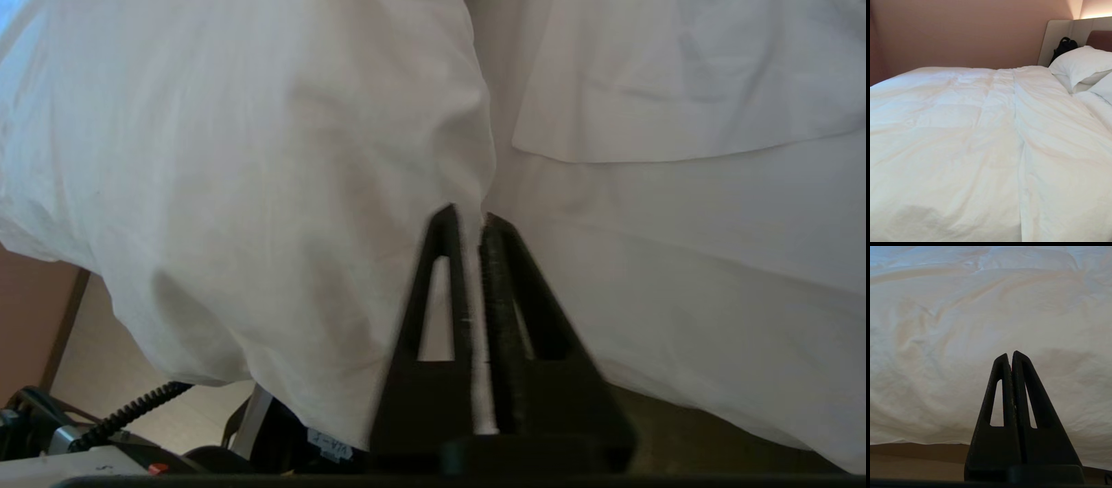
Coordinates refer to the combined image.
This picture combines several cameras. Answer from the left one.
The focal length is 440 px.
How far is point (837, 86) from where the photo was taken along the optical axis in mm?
137

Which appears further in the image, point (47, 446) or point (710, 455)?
point (47, 446)

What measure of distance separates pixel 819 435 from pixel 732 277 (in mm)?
67

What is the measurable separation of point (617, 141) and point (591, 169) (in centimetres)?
1.5

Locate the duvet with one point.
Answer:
(269, 168)

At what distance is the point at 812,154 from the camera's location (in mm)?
147

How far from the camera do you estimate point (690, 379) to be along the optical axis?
18.3cm

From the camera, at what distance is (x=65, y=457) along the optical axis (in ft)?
1.450

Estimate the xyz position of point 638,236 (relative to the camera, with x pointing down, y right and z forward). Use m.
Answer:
(-0.003, 0.085, 0.183)

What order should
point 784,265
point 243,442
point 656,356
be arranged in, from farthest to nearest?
1. point 243,442
2. point 656,356
3. point 784,265

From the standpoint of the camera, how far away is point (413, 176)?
0.463 ft

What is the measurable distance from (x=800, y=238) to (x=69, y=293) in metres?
2.336

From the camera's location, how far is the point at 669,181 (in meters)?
0.175

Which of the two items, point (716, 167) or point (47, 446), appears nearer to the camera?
point (716, 167)

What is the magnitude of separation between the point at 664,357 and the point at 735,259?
50mm

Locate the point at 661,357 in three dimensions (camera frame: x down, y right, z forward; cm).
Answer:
(4.8, 9.7, 18.7)

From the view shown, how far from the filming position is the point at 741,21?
148mm

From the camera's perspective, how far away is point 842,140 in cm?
14.2
